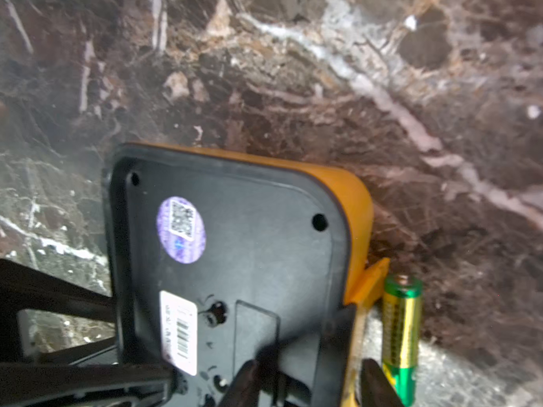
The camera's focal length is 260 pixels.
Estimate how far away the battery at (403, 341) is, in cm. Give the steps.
Physical span ≈ 1.3 cm
Edges: (382, 341), (418, 342)
Span in the image = √((418 − 382)² + (342 − 341)²) = 36 px
Distance from the camera = focal length × physical span ÷ span in the image = 260 × 1.3 ÷ 36 = 9.4 cm
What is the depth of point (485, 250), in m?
0.092
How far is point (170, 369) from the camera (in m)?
0.114
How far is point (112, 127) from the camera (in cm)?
15.3
